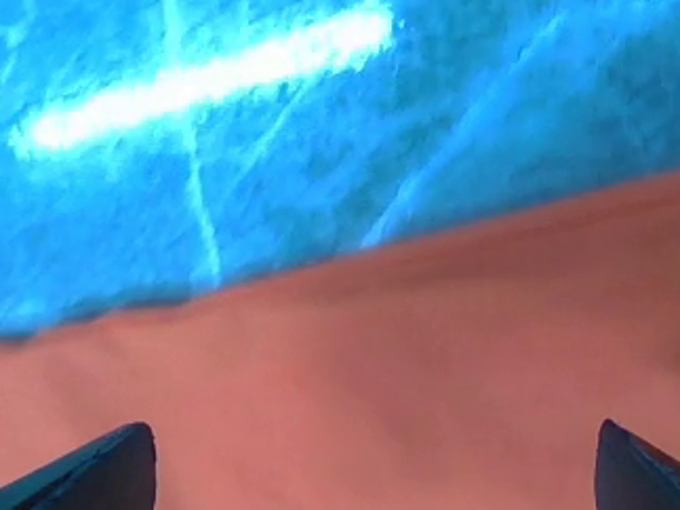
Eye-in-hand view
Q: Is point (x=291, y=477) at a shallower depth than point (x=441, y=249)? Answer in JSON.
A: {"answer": false}
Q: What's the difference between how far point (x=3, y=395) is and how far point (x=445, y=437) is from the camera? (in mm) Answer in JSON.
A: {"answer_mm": 32}
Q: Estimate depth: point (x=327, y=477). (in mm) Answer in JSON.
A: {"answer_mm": 197}
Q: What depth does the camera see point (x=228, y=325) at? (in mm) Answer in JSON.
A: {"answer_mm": 192}
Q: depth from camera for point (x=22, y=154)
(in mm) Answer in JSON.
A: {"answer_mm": 193}
